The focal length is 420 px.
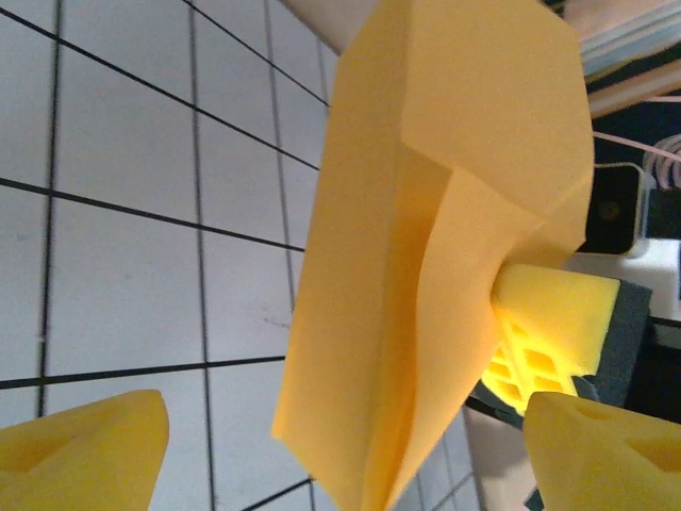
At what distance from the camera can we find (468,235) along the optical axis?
119 millimetres

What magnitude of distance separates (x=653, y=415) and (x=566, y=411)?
0.115 meters

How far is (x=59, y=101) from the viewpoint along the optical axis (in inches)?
9.61

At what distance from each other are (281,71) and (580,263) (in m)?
0.371

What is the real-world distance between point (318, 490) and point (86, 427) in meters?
0.324

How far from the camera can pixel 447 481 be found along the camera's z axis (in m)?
0.563

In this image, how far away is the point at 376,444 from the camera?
10.4cm

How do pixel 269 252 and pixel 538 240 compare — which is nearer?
pixel 538 240

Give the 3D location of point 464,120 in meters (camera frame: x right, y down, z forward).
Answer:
(0.038, -0.042, 0.127)

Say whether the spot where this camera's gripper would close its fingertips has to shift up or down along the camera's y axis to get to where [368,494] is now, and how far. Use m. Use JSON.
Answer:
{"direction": "down", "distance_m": 0.024}

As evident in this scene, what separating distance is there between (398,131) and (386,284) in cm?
4.3

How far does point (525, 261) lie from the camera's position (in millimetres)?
142

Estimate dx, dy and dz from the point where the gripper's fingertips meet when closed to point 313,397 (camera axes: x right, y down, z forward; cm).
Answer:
(-0.9, 0.6, 2.7)

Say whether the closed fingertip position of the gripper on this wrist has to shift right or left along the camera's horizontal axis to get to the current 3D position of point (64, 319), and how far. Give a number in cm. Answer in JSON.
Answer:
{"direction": "left", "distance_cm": 14.6}

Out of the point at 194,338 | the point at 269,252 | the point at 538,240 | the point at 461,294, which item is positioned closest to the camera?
the point at 461,294

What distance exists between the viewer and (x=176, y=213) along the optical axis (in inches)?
11.65

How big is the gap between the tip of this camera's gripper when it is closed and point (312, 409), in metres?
0.029

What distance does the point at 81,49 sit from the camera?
264mm

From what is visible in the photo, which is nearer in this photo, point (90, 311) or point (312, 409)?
point (312, 409)

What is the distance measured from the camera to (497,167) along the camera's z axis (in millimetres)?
132

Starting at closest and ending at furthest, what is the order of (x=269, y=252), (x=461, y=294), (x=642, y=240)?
(x=461, y=294), (x=642, y=240), (x=269, y=252)

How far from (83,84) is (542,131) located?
0.865 feet

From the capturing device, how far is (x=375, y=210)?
0.116m

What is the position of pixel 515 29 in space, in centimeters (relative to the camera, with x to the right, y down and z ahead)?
(6.3, -8.1, 14.8)

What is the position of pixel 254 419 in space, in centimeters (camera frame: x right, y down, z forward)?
(-6.2, 12.0, 31.2)

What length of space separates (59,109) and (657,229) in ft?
1.043
